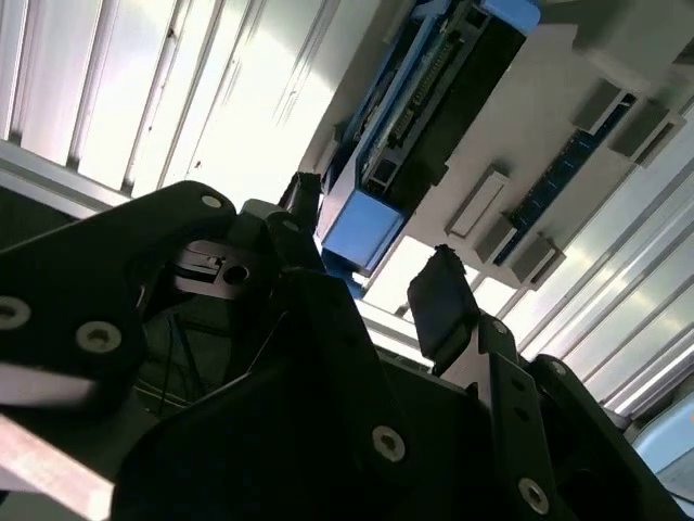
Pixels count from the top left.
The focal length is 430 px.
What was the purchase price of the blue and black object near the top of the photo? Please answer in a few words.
Cannot be determined from the photo.

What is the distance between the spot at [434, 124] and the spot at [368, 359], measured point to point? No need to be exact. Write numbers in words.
Nine centimetres

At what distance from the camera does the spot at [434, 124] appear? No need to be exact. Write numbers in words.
Fourteen centimetres

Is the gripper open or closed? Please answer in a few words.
The gripper is open.

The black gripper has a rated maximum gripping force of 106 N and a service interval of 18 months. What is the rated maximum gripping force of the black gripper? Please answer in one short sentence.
The rated maximum gripping force of the black gripper is 106 N.

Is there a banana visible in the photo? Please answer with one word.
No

